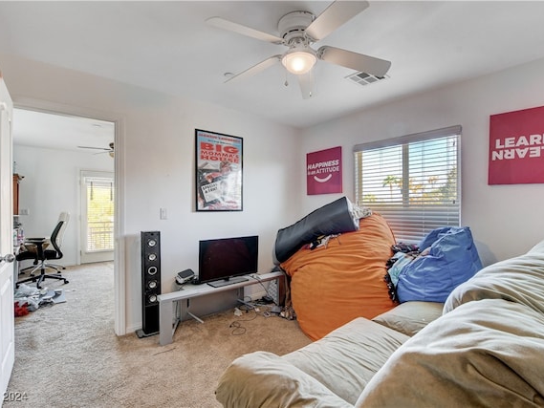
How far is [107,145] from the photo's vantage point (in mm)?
5163

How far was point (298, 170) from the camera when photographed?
408cm

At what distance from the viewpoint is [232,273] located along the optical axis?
296 cm

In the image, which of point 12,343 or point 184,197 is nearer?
point 12,343

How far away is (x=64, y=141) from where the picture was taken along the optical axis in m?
4.94

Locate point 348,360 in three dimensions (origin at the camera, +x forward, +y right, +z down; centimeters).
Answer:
(134, 39, 79)

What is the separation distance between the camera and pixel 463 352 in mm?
489

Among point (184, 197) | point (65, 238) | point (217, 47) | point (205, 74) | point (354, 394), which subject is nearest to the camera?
point (354, 394)

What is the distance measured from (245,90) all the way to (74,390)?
9.17ft

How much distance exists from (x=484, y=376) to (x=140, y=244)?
110 inches

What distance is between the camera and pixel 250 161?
3.50 m

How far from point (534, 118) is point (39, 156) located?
748 cm

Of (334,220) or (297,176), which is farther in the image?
(297,176)

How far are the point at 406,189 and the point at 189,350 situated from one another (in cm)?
270

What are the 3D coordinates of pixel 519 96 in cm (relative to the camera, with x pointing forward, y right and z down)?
(218, 207, -90)

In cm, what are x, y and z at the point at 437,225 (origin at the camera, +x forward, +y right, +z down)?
(269, 169, 22)

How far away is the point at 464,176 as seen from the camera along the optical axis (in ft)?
8.23

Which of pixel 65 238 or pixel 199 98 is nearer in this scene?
pixel 199 98

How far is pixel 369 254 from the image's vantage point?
96.6 inches

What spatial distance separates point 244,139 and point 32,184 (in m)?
4.76

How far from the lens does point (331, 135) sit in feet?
12.1

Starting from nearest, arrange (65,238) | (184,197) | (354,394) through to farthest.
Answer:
(354,394) < (184,197) < (65,238)

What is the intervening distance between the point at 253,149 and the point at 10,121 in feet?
7.46
